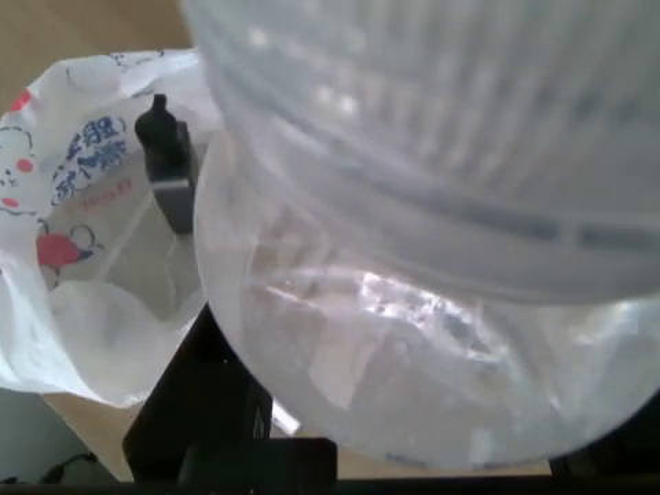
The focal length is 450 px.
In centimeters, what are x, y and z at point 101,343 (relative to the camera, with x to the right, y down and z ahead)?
(-16.8, 7.1, 33.7)

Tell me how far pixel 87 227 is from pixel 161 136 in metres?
0.129

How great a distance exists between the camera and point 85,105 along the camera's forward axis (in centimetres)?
38.6

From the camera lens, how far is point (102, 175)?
17.27 inches

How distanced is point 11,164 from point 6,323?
0.456 feet

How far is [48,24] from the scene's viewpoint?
502 mm

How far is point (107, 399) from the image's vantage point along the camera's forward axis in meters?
0.339

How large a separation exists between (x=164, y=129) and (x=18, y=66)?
0.797 feet

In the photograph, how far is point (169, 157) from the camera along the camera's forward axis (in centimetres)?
37.4

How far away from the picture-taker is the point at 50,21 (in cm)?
50.4

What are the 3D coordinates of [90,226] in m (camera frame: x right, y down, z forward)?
(-0.223, -0.020, 0.427)

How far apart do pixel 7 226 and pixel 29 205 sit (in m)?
0.031

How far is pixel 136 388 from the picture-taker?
0.353 metres

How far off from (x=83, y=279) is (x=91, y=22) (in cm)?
30.3

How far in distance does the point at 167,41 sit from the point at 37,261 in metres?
0.286

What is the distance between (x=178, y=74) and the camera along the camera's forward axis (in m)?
0.366

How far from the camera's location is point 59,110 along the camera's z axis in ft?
1.266

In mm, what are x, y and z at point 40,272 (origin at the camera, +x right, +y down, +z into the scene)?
(-227, 20, 361)
